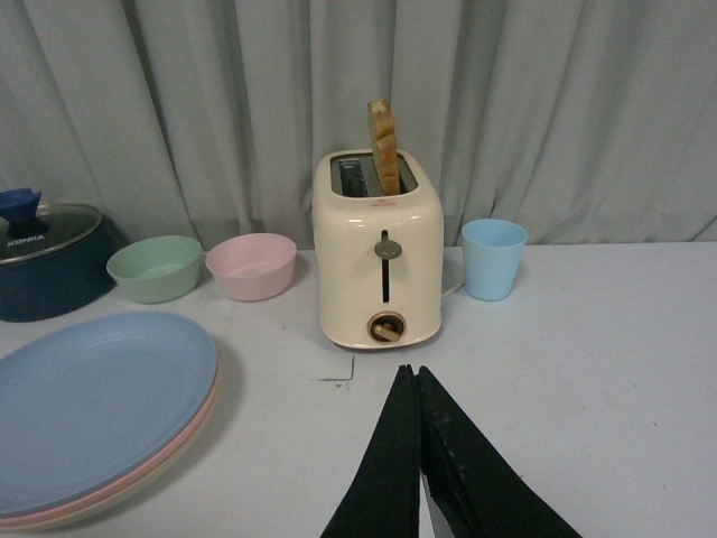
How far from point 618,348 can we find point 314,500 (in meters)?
0.356

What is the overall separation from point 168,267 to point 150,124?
7.68 inches

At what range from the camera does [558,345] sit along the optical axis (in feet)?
1.585

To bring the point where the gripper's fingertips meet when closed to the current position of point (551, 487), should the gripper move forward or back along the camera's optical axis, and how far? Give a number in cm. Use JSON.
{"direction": "forward", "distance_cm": 24.5}

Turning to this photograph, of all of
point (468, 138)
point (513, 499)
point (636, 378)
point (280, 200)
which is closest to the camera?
point (513, 499)

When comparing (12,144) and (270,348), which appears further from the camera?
(12,144)

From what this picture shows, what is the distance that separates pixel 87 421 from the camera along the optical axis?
40.3 centimetres

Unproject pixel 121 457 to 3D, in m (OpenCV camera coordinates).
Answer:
(-0.197, 0.152, 0.367)

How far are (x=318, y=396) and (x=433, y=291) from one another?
15.2 cm

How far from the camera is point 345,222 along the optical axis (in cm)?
41.1

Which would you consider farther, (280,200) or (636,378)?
(280,200)

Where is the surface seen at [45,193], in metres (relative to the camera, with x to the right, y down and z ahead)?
(-0.443, -0.115, 0.625)

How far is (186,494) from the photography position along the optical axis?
0.344 m

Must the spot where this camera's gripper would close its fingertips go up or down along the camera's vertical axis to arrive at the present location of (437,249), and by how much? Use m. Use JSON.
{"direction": "up", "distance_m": 0.047}

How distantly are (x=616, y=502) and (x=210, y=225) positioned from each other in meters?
0.577

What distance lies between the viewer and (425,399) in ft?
0.277

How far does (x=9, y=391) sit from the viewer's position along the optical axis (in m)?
0.425

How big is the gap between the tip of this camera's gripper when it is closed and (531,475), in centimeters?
31.7

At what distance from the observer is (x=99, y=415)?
16.14 inches

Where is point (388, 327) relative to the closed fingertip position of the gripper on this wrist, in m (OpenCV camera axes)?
(0.021, 0.030, 0.342)

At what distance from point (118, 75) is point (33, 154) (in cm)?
18.2

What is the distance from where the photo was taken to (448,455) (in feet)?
0.231

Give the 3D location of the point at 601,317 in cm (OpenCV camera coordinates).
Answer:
(28.5, 5.1, 52.2)

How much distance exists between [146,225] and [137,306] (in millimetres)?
138

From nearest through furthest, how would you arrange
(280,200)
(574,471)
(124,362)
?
(574,471) < (124,362) < (280,200)

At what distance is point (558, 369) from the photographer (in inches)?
17.85

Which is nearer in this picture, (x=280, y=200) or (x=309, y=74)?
(x=309, y=74)
